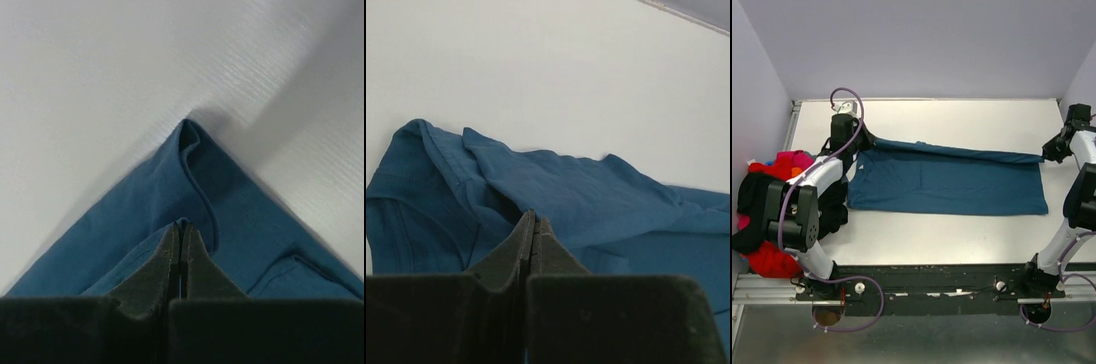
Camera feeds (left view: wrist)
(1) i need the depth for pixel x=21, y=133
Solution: 25 centimeters.
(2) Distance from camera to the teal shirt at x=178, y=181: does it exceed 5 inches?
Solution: Yes.
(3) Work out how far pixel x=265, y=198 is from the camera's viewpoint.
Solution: 21 centimeters.
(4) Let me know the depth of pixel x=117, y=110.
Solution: 22 centimeters.
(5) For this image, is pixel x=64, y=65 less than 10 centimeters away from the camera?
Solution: No.
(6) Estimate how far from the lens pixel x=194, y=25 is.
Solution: 19 centimeters.
